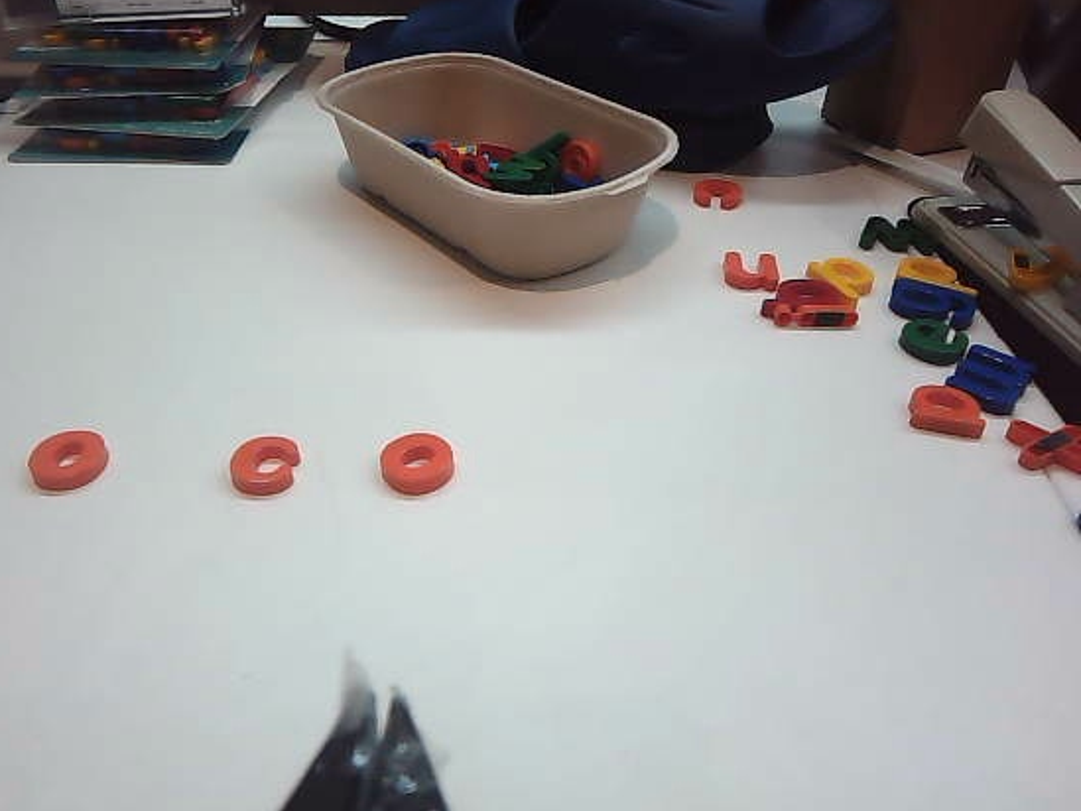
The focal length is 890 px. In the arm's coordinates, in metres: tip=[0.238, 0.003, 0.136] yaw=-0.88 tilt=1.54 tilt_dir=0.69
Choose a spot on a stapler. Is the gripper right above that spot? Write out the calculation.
Stapler: at (1022, 144)
Where the gripper would land: below the image
Error right in the image ≈ 0.232 m
Error up in the image ≈ 0.305 m
Image right, in the arm's axes = (cos(yaw), sin(yaw)) = (cos(-0.88), sin(-0.88)) = (0.637, -0.771)
Image up, in the arm's axes = (-sin(yaw), cos(yaw)) = (0.771, 0.637)
Move = error right × image right + error up × image up = 0.232 × (0.637, -0.771) + 0.305 × (0.771, 0.637) = (0.383, 0.015) m
Target = tip + move = (0.238, 0.003) + (0.383, 0.015) = (0.621, 0.018) m
Distance to move = √(0.383² + 0.015²) = 0.383 m
Lined up (within 0.02 m)? 0.383 ≥ 0.02, so no
